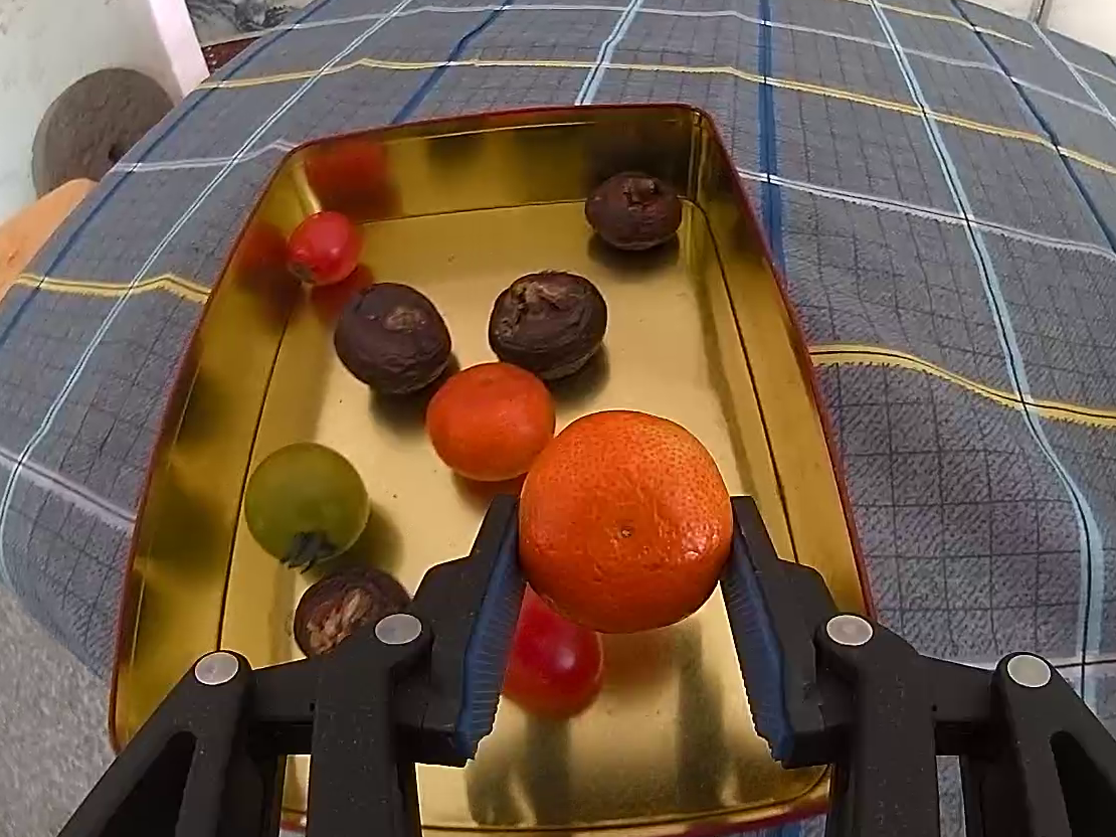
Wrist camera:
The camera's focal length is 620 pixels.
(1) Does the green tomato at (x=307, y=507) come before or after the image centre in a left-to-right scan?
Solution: before
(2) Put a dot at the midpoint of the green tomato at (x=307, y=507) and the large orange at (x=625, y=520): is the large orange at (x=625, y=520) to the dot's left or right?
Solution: right
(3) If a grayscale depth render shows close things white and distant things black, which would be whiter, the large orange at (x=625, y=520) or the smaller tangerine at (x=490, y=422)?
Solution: the large orange
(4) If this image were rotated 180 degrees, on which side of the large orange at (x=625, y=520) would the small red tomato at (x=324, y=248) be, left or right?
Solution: right
